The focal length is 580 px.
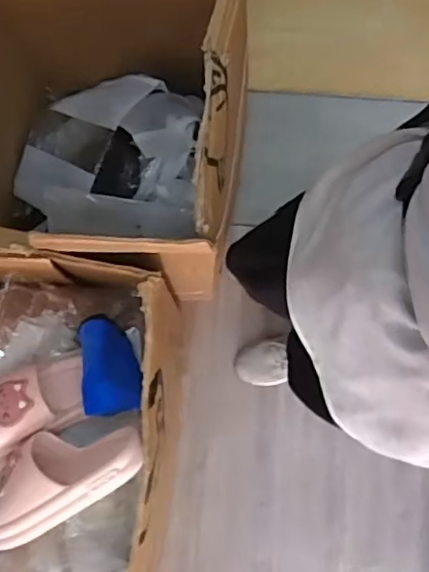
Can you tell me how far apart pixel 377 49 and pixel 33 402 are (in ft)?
4.468

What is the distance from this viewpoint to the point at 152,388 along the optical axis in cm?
86.4

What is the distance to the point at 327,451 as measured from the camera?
5.146 feet

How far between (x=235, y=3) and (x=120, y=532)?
827 millimetres

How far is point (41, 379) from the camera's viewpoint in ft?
3.205

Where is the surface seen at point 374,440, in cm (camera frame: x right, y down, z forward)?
(15.9, 14.7, 60.9)

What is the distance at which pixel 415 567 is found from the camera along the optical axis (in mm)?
1537

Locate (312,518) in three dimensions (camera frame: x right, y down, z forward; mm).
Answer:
(248, 570, 1581)

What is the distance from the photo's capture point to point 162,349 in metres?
0.887

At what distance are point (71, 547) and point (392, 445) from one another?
1.995ft

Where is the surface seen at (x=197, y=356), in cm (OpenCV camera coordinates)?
(-4.4, 16.8, 155.1)

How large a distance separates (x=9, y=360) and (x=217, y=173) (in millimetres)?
495

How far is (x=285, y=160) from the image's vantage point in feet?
5.517

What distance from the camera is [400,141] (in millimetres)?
561

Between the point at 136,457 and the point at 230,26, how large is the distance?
0.620 m

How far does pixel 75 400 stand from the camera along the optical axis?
98.1 cm

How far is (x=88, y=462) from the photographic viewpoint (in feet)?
2.957

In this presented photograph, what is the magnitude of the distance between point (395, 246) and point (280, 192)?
1207 mm
